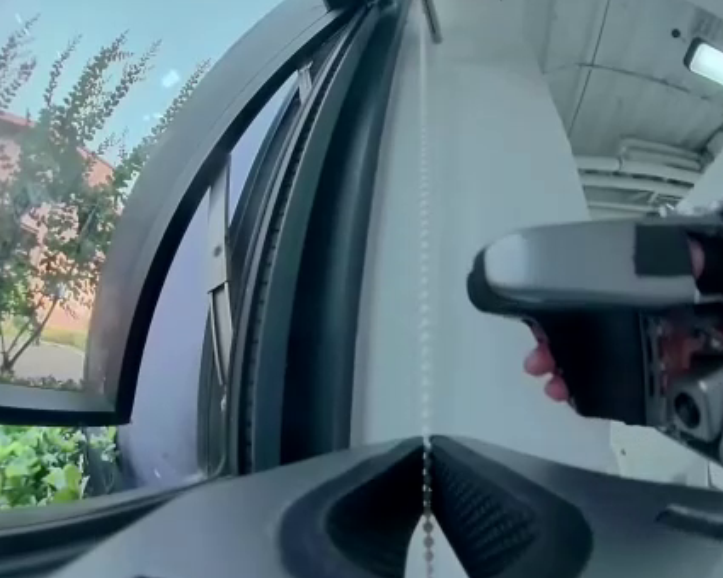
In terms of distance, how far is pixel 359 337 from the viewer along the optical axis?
0.240 m

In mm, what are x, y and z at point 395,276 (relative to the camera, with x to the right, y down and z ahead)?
(32, -13, 247)

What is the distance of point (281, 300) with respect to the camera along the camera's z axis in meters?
0.205

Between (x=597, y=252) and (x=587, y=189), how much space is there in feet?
7.203

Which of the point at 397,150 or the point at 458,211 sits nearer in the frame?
the point at 458,211

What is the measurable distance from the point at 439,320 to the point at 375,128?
0.245 m

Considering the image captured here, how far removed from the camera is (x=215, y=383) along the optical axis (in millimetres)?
239

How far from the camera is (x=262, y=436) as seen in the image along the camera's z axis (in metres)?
0.168

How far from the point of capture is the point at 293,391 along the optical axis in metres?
0.207

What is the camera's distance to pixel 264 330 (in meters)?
0.185

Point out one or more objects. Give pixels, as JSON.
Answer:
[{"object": "bead chain", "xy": [424, 220]}]

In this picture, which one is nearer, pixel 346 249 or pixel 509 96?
pixel 346 249

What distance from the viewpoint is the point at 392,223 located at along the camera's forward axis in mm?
267

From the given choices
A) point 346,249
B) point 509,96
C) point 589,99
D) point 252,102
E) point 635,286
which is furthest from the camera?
point 589,99

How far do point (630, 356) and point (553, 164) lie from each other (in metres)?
0.236

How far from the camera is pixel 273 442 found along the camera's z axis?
17.5cm

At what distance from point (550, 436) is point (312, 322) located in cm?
22.4

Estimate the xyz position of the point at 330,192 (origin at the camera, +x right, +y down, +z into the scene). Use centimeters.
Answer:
(-3.3, -9.7, 25.9)
